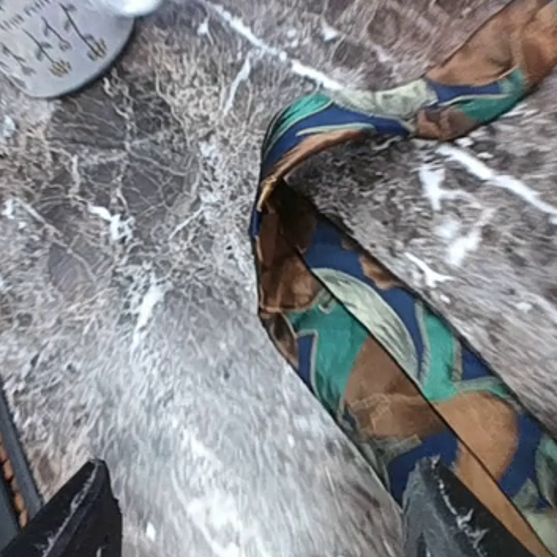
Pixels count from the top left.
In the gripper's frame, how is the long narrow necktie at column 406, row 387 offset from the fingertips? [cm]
right: 4.6 cm, down: 3.4 cm and forward: 6.2 cm
